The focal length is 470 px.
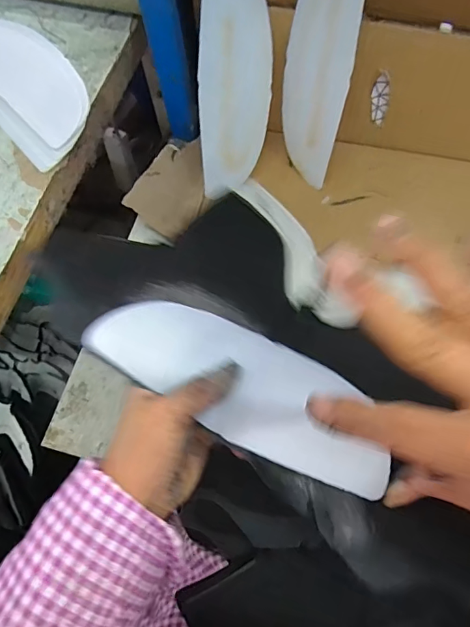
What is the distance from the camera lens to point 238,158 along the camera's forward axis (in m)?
0.499

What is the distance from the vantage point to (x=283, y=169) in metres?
0.524

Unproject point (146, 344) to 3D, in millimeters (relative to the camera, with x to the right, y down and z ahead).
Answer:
(-58, 21, 308)

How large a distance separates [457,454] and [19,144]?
0.504 meters

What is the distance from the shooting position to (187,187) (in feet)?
1.739

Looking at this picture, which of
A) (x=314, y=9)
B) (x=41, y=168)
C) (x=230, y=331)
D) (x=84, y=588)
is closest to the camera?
(x=84, y=588)

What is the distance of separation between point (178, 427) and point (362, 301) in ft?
0.537

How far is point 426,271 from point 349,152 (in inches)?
15.01

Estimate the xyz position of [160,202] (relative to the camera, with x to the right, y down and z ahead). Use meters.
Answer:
(-0.082, -0.123, 0.523)

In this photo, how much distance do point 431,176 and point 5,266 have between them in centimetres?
45.2

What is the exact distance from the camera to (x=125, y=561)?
0.904 feet

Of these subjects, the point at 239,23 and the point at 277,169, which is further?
the point at 277,169

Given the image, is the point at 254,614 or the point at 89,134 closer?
the point at 254,614

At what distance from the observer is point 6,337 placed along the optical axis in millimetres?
720

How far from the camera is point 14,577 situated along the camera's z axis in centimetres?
27.4

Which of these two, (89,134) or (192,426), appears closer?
(192,426)

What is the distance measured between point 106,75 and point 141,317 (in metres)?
0.360

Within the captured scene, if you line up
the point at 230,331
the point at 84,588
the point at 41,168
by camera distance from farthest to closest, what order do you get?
the point at 41,168 → the point at 230,331 → the point at 84,588

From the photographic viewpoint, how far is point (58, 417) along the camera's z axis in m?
0.441

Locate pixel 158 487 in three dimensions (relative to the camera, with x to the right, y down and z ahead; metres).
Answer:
(-0.048, 0.109, 0.292)

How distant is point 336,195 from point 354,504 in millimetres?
331

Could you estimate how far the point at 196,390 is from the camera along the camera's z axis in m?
0.304

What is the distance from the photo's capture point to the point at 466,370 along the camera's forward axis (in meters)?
0.161
